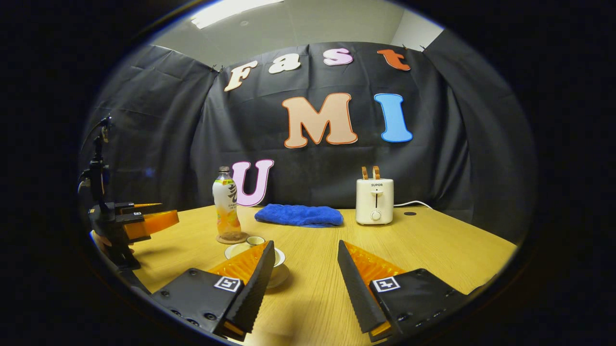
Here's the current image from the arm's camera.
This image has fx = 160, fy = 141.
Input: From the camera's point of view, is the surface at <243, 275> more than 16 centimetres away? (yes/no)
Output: No.
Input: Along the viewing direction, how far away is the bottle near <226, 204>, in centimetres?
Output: It's about 33.3 centimetres away.
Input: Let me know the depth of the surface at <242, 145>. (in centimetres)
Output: 93.9 centimetres from the camera.
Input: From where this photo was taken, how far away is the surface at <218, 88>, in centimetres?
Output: Around 93.4 centimetres.
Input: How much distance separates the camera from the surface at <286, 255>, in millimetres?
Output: 305 millimetres from the camera.
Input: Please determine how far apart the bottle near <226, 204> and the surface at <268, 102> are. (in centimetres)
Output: I'd say 81.8 centimetres.
